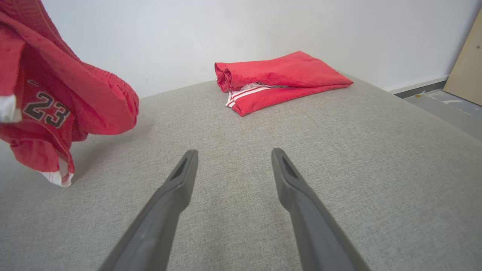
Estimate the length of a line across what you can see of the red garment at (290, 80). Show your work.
Physical span ~ 21.4 cm
Opposite edges: (222, 90), (340, 74)
Span in the image = sqrt((340 - 222)**2 + (90 - 74)**2) = 119 px
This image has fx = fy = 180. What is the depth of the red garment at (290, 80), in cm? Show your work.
Depth = focal length * physical span / span in the image = 180 * 21.4 / 119 = 32.4 cm
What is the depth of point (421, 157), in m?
0.183
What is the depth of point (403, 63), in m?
0.714
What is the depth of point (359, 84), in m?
0.327
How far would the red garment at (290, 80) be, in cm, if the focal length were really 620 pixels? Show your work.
Depth = focal length * physical span / span in the image = 620 * 21.4 / 119 = 111.5 cm
